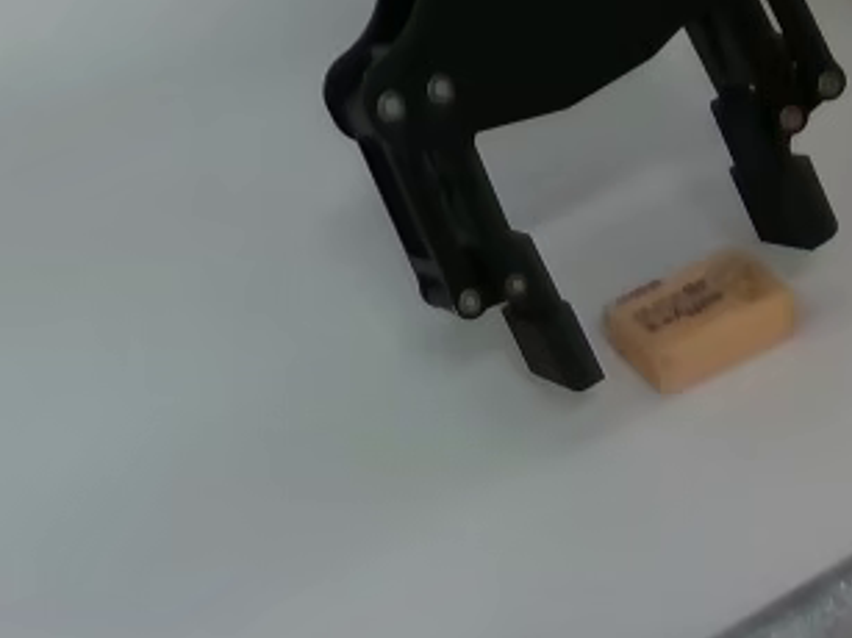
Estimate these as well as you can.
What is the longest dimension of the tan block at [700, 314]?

Approximately 35 mm

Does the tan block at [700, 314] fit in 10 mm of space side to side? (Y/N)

N

